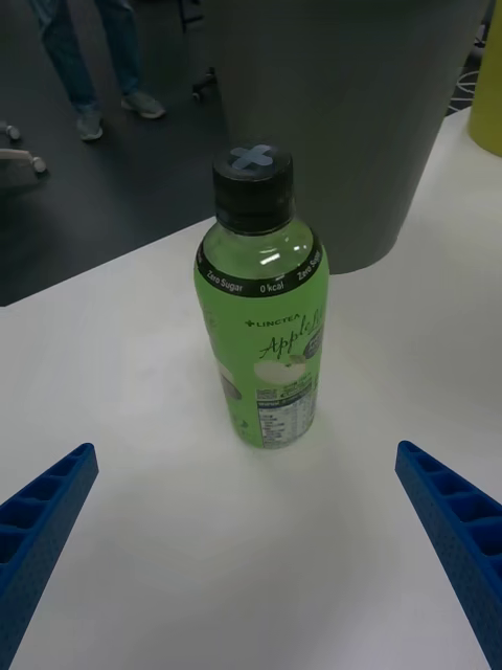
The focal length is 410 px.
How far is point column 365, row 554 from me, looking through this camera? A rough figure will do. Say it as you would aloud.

Twenty-five centimetres

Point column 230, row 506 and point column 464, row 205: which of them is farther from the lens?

Point column 464, row 205

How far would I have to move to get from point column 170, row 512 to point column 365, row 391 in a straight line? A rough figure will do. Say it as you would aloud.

Seventeen centimetres

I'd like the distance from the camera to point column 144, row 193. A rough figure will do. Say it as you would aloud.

One hundred seventy-six centimetres

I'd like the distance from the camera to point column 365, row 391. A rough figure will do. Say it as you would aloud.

Thirty-two centimetres

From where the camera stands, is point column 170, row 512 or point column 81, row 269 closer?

Point column 170, row 512

